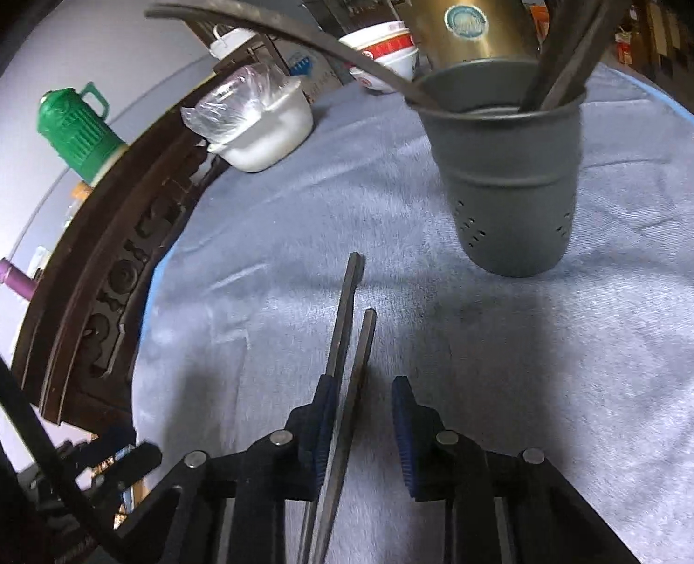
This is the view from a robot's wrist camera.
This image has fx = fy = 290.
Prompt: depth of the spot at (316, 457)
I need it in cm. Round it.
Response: Depth: 7 cm.

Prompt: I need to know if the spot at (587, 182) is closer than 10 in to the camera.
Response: Yep.

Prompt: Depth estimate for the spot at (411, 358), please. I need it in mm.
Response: It's 148 mm away.

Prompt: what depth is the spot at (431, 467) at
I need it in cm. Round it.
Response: The depth is 6 cm.

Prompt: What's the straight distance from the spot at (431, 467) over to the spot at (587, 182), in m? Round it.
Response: Close to 0.22 m.

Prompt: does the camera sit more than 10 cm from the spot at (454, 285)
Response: Yep.

